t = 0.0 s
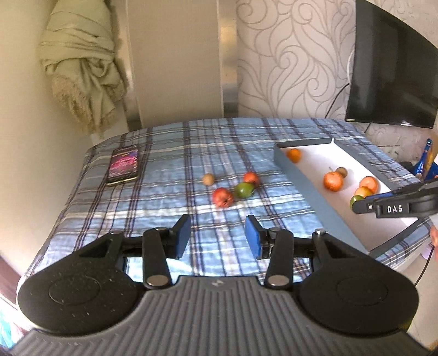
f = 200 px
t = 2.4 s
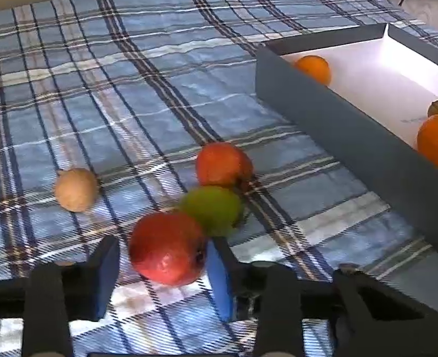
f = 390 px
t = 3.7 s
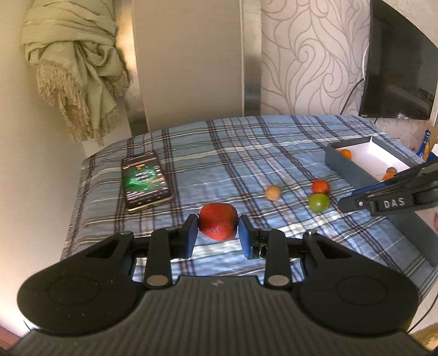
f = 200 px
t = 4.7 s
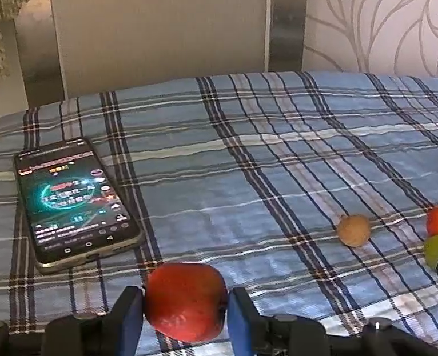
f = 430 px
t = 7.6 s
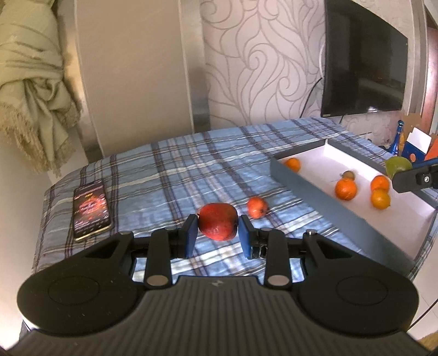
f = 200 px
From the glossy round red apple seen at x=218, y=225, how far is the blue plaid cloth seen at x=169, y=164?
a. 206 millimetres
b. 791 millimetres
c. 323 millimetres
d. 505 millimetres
c.
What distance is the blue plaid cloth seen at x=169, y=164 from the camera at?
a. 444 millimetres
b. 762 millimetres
a.
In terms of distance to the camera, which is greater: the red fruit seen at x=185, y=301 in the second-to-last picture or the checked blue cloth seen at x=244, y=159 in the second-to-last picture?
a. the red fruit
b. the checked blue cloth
b.
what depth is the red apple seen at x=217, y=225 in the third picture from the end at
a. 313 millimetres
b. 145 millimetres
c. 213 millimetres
b.
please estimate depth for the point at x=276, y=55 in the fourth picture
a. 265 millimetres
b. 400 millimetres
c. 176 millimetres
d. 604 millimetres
d.
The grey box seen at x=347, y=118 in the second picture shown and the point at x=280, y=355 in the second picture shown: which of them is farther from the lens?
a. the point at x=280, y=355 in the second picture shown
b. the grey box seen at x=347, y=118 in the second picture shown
b.
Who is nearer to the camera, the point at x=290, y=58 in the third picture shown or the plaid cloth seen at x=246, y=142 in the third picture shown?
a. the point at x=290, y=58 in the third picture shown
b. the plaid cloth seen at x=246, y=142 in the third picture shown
b.
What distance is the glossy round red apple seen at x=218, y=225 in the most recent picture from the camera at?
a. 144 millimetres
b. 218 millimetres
a.
